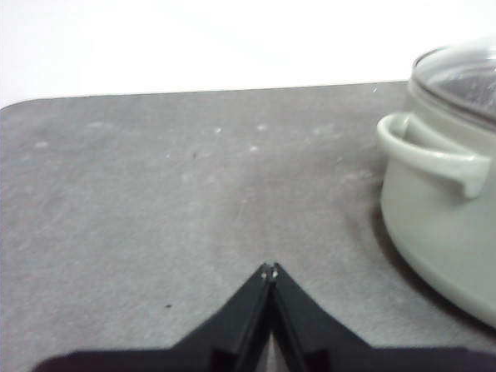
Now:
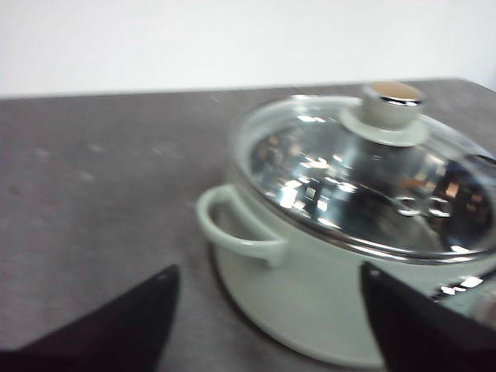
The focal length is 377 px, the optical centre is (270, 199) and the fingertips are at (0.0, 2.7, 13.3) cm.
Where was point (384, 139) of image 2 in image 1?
out of view
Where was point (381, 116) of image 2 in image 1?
out of view
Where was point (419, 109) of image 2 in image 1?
out of view
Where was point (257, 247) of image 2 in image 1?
[452, 162]
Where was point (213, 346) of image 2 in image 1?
[381, 307]
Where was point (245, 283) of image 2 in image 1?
[424, 229]
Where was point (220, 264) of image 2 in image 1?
[389, 217]
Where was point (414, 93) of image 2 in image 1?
out of view
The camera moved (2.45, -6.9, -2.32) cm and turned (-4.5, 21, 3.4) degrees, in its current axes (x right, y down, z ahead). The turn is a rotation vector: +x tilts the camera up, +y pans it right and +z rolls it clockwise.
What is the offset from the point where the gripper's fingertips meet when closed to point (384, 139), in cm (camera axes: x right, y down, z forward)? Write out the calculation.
Match in image 1: out of view, so can't triangulate
Depth ≈ 27.4 cm
Right of the camera = (x - centre x) * depth / focal length = (384 - 270) * 27.4 / 377 = 8.3 cm
Down from the camera = (y - centre y) * depth / focal length = (139 - 199) * 27.4 / 377 = -4.4 cm
From the fingertips = (right, down, depth) - fingertips = (8.3, -4.4, 27.4) - (0.0, 2.7, 13.3) = (8.3, -7.1, 14.1) cm
Is that point where the fingertips would close? no
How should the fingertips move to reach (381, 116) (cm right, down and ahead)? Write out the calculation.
Match in image 1: out of view, so can't triangulate
Depth ≈ 27.9 cm
Right of the camera = (x - centre x) * depth / focal length = (381 - 270) * 27.9 / 377 = 8.2 cm
Down from the camera = (y - centre y) * depth / focal length = (116 - 199) * 27.9 / 377 = -6.1 cm
From the fingertips = (right, down, depth) - fingertips = (8.2, -6.1, 27.9) - (0.0, 2.7, 13.3) = (8.2, -8.8, 14.6) cm
Is that point where the fingertips would close? no
